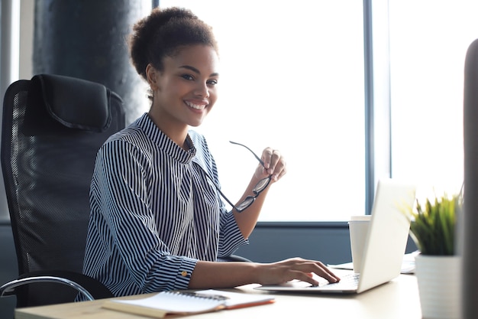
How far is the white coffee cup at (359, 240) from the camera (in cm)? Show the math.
Endpoints: (367, 215), (355, 272)
Real size ≈ 15.0 cm
Size in pixels = √((367 − 355)² + (272 − 215)²) = 58 px
Focal length ≈ 560 px
Distance from the camera = focal length × real size ÷ size in pixels = 560 × 15.0 ÷ 58 = 144.8 cm
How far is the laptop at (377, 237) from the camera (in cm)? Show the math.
Endpoints: (284, 291), (411, 183)
Real size ≈ 34.1 cm
Size in pixels = √((411 − 284)² + (291 − 183)²) = 167 px
Distance from the camera = focal length × real size ÷ size in pixels = 560 × 34.1 ÷ 167 = 114.3 cm
